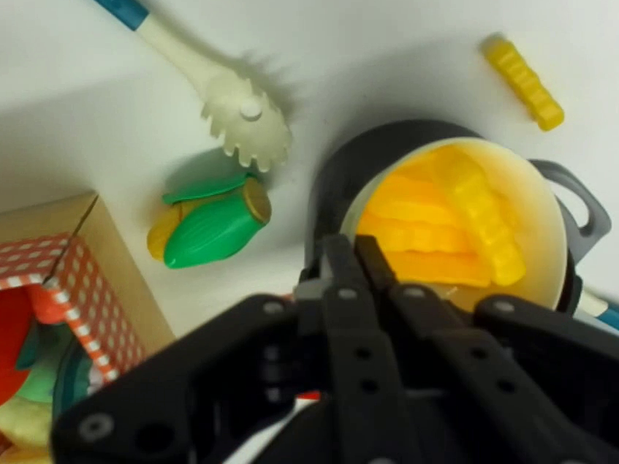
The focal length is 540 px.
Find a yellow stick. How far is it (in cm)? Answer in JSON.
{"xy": [524, 83], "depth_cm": 25.5}
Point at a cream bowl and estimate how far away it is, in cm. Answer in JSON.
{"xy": [543, 242], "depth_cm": 18.5}
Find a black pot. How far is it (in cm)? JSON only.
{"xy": [354, 171], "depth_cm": 25.8}
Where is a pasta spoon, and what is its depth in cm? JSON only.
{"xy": [245, 110], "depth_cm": 27.2}
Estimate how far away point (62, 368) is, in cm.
30.8
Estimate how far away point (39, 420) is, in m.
0.350
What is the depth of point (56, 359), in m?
0.318
